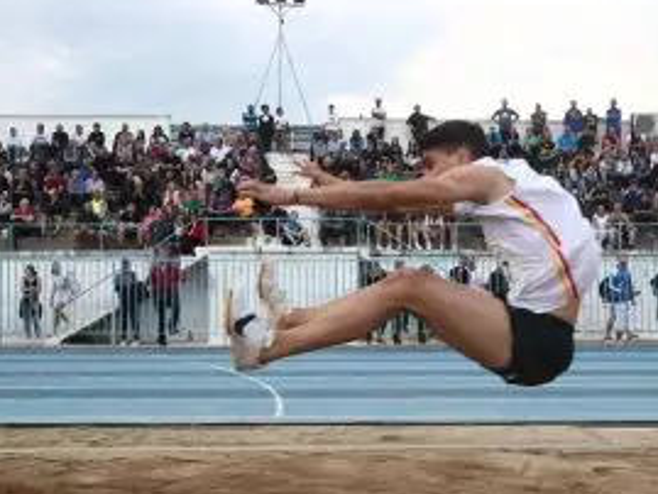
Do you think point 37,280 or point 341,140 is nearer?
point 37,280

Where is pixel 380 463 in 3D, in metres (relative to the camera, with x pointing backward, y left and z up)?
(-8.20, -0.40, -1.67)

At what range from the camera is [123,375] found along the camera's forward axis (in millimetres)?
16270

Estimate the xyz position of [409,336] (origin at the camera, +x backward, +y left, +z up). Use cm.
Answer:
(-2354, -179, -197)

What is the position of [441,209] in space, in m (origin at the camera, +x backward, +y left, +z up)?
(-4.81, -0.51, 0.17)

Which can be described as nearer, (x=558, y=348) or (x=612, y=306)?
(x=558, y=348)

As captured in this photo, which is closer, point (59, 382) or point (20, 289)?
point (59, 382)

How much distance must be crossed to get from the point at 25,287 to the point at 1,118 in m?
12.7

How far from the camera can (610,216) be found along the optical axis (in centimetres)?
2407

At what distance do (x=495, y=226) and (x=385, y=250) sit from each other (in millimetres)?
17252

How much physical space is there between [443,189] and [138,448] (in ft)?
17.2

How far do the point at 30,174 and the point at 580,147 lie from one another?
568 inches

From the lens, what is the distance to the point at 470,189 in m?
4.85

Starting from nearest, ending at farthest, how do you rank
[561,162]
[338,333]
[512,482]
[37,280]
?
[338,333] → [512,482] → [37,280] → [561,162]

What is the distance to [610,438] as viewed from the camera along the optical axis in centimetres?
965

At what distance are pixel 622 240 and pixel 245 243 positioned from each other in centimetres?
832

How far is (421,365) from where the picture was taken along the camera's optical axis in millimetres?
18465

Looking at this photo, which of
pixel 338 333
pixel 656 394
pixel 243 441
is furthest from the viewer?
pixel 656 394

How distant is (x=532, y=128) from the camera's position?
29683 millimetres

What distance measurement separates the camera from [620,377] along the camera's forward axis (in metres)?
16.0

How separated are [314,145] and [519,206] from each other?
23.7m

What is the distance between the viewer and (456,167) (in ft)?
16.8

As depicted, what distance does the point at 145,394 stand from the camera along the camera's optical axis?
13.7m
